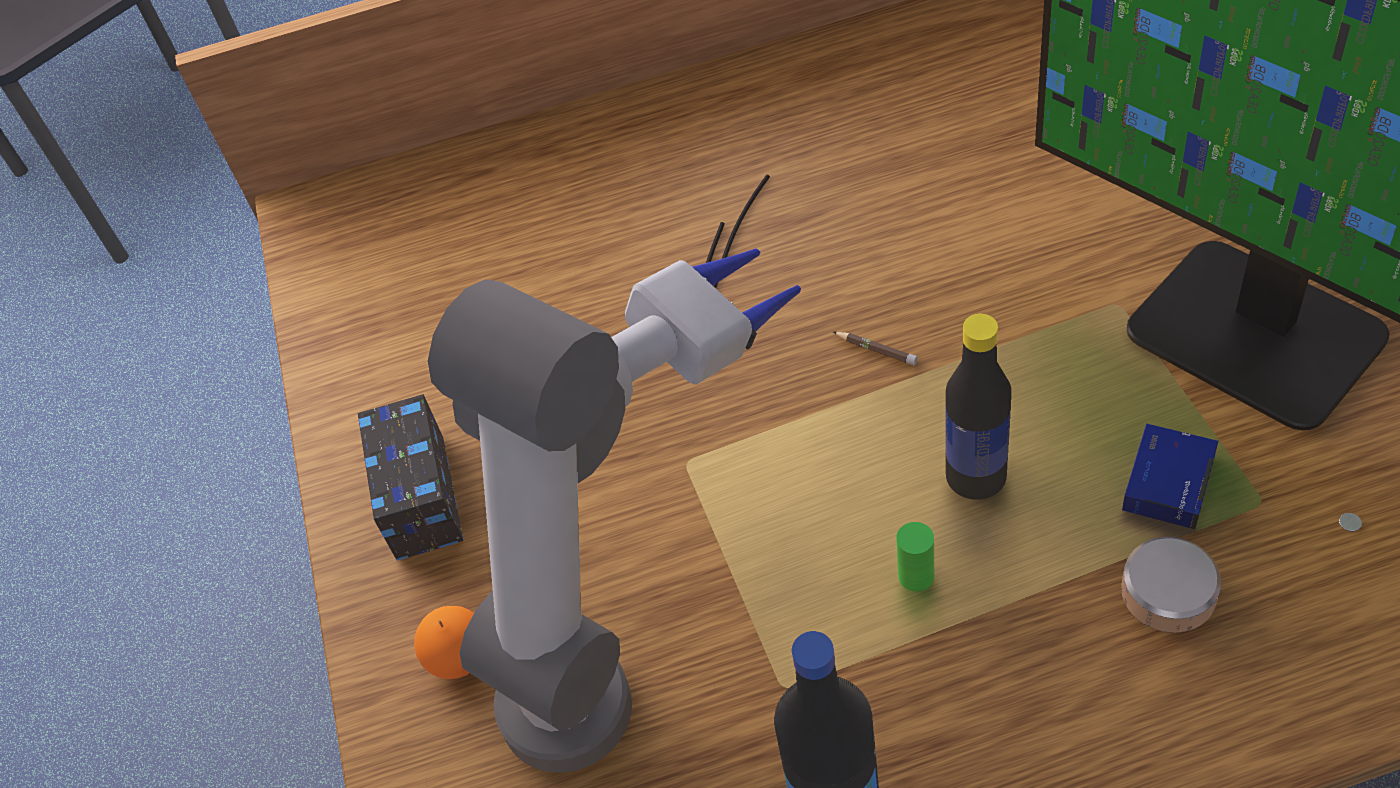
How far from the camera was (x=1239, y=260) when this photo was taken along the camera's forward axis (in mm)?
1603

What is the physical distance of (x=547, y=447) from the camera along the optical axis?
107.3cm

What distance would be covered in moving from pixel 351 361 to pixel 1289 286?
3.283 feet

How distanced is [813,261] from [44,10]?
5.081 feet

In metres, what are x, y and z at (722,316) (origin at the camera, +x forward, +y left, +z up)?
(1.295, -0.019, 0.067)

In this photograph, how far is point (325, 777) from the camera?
2.100 metres

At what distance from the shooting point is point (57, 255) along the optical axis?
2.819 m

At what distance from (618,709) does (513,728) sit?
9.7cm

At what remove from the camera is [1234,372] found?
1.517 meters

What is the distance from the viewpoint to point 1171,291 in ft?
5.216

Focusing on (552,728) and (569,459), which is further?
(552,728)

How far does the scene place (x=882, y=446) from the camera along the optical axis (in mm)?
1530

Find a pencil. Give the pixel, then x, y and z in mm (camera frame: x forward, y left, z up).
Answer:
[878, 348], at (1596, -190, 48)

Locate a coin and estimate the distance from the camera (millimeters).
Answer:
(1350, 522), 1408 millimeters

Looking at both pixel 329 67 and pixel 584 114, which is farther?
pixel 584 114

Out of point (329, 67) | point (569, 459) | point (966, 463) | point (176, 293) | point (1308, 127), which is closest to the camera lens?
point (569, 459)

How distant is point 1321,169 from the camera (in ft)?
4.402

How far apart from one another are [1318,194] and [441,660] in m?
0.909

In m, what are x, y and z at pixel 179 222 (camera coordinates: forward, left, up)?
(2.830, 0.982, 0.323)
